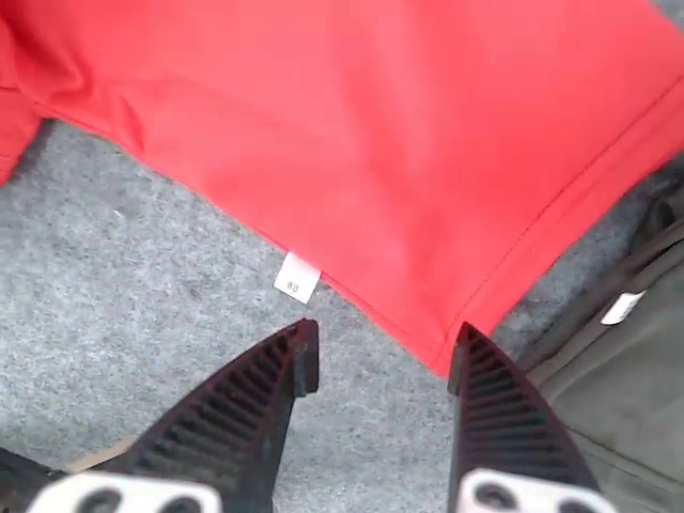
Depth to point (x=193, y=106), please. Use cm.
Around 17.8 cm.
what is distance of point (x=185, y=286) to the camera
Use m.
Close to 0.210 m.
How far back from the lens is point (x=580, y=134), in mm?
Estimated at 181 mm.
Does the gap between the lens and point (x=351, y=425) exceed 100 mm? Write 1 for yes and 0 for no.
1
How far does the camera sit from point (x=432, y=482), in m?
Around 0.259 m.
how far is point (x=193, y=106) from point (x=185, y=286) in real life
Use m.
I get 0.077 m.
